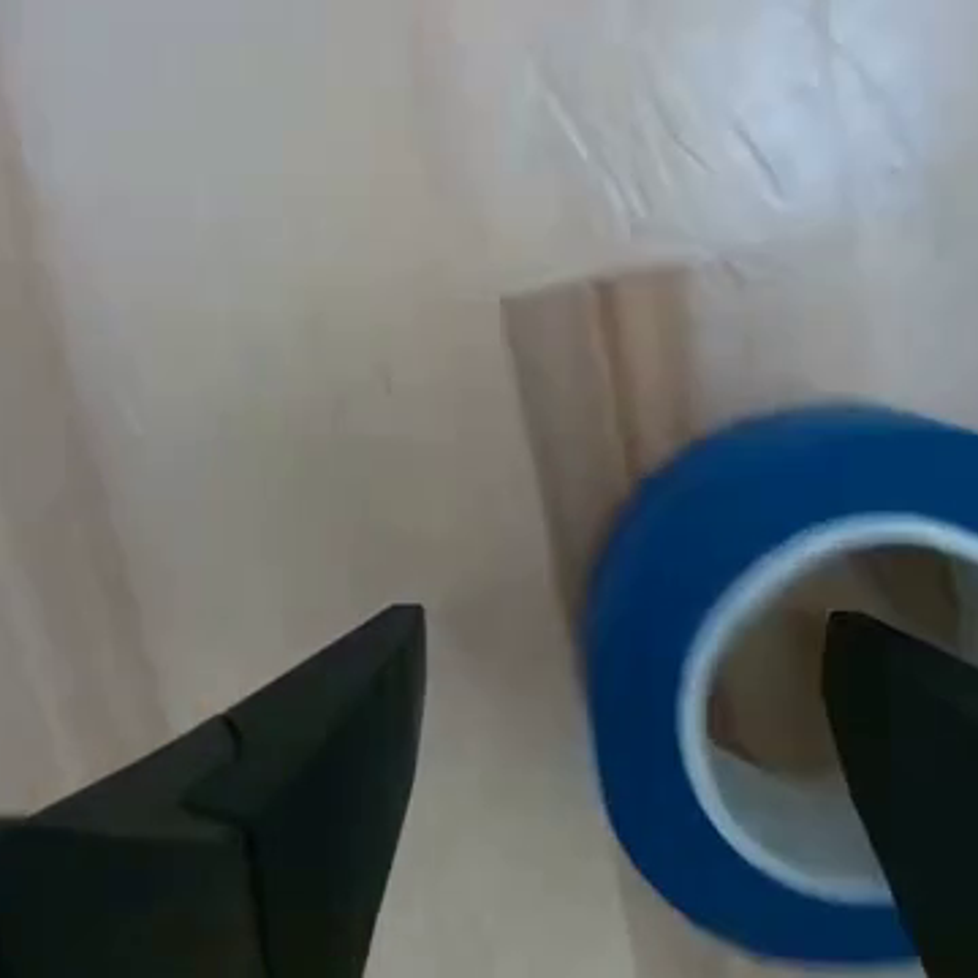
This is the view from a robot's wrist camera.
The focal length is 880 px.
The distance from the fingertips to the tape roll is 3.4 centimeters.
